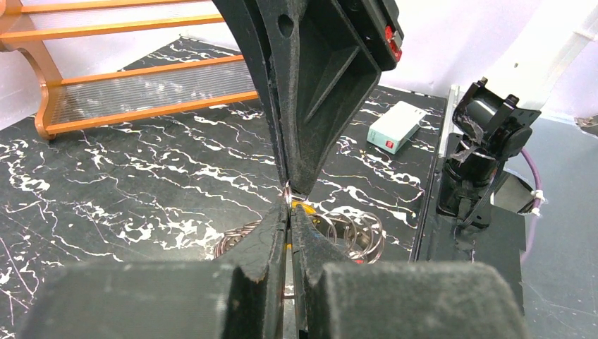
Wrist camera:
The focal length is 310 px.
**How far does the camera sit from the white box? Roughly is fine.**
514 mm.

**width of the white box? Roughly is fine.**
59 mm.

